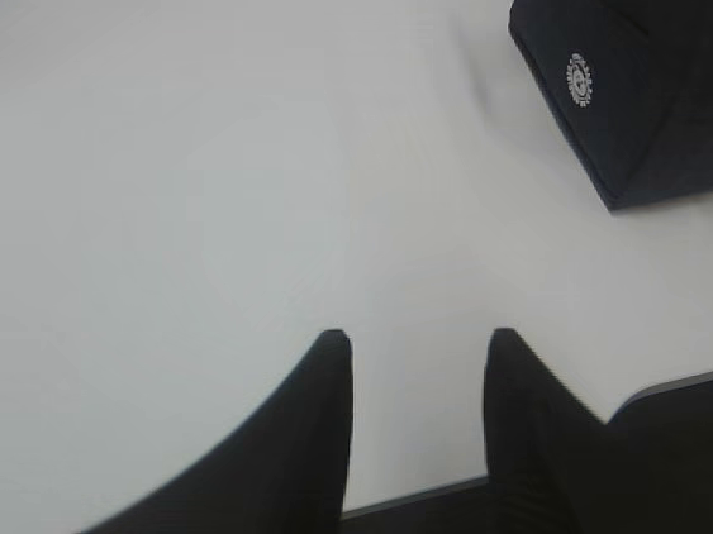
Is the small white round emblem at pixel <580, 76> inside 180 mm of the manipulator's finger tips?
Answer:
No.
